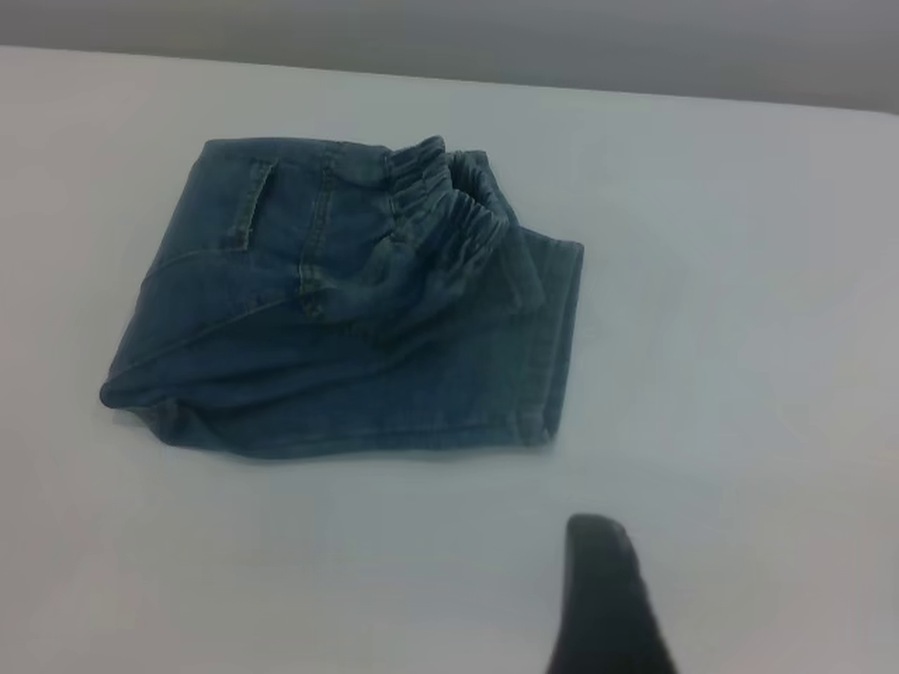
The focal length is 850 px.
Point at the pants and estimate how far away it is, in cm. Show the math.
Location: (351, 325)
Endpoints: (138, 298), (578, 298)
Size in the image = 578 - 138 = 440 px
Physical size ≈ 28.6 cm
Depth = focal length * physical size / size in the image = 850 * 28.6 / 440 = 55.2 cm
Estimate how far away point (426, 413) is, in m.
0.52
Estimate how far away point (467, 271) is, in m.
0.51
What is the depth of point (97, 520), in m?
0.49
